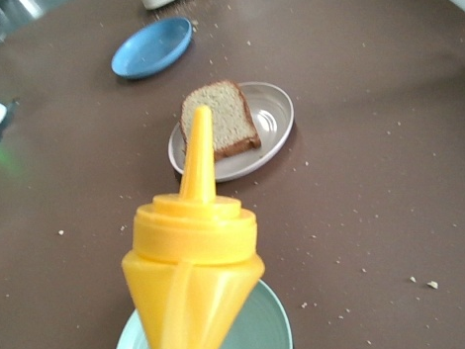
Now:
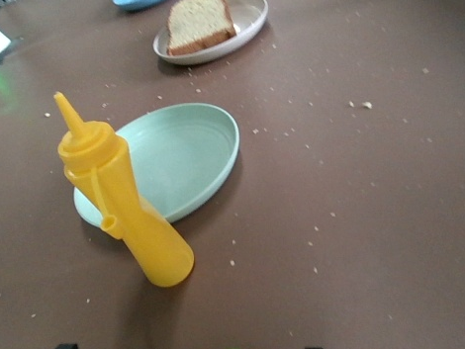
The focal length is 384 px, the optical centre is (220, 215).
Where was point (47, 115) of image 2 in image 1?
[61, 233]
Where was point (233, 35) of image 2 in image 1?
[258, 145]
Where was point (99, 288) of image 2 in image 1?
out of view
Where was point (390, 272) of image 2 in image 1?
out of view
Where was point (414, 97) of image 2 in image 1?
out of view
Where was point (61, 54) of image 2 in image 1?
[64, 137]
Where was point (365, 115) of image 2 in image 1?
[432, 299]
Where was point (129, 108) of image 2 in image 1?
hidden
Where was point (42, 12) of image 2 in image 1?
[34, 64]
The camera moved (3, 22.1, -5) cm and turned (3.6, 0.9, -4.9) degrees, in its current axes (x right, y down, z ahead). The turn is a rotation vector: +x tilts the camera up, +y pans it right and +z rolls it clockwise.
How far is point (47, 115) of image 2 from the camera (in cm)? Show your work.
In image 1: (61, 233)
Lens distortion: small
Corrected for the turn = (61, 233) rotated by (-3.6, -0.9, 4.9) degrees = (51, 243)
Parallax in y = 243 - 115 = 128 px
Pixels from centre = 243 - 215 = 28 px
Depth = (focal length · move down - pixels from centre · move ahead) / parallax = (384 · 22.1 - 28 · (-5)) / 128 = (8486.4 - (-140)) / 128 = 8626.4 / 128 = 67.4 cm
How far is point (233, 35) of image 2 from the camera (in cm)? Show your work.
In image 1: (258, 145)
Lens distortion: small
Corrected for the turn = (258, 145) rotated by (-3.6, -0.9, 4.9) degrees = (256, 173)
Parallax in y = 173 - 35 = 138 px
Pixels from centre = 173 - 215 = -42 px
Depth = (focal length · move down - pixels from centre · move ahead) / parallax = (384 · 22.1 - (-42) · (-5)) / 138 = (8486.4 - 210) / 138 = 8276.4 / 138 = 60.0 cm
